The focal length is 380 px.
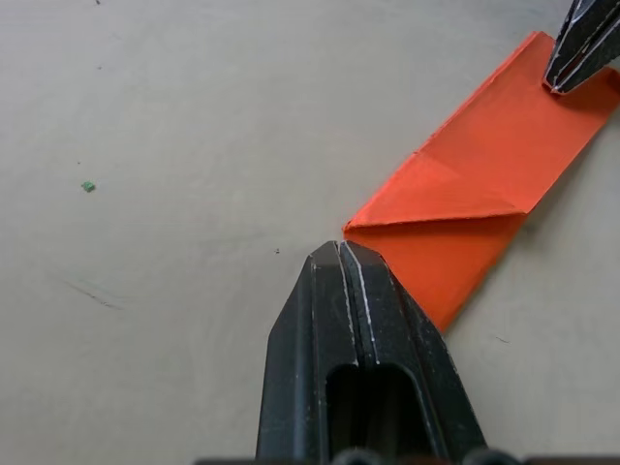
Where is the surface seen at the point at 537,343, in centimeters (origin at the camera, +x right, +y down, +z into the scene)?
(6.0, 3.0, 10.0)

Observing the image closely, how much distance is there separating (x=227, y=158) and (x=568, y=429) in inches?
4.52

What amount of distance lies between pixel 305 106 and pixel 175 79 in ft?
0.152

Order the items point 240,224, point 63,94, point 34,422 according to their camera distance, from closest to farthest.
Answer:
point 34,422 < point 240,224 < point 63,94

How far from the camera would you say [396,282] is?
0.252 ft

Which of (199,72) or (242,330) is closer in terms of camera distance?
(242,330)

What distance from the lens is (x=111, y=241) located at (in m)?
0.101

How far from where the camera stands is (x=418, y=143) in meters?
0.127

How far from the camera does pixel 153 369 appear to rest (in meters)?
0.086

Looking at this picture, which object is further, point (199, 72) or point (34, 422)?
point (199, 72)

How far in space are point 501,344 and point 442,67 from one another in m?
0.103

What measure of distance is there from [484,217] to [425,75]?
6.4cm

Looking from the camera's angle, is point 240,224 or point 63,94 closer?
point 240,224

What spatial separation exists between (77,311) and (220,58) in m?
0.097

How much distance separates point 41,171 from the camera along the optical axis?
111 millimetres

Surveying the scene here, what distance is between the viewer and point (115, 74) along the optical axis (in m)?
0.132

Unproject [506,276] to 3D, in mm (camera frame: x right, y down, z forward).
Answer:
(54, 13, 105)

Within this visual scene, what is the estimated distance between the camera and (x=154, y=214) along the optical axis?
0.348 ft

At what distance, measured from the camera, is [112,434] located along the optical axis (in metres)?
0.079

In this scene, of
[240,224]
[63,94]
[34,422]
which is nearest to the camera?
[34,422]

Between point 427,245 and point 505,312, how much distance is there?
2.7cm

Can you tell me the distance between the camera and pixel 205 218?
107mm

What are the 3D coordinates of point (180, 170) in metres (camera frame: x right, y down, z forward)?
(-0.039, -0.018, 0.114)
